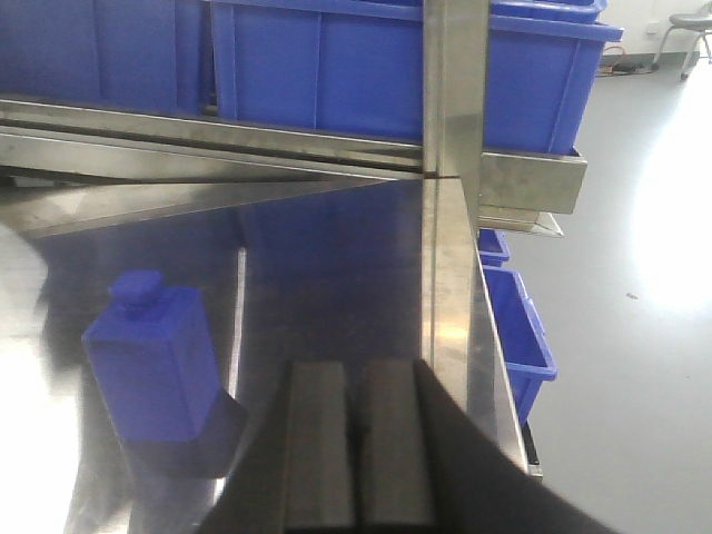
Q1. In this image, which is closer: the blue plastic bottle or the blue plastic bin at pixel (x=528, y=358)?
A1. blue plastic bottle

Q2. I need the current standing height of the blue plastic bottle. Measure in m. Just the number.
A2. 0.089

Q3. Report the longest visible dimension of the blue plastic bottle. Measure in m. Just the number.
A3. 0.096

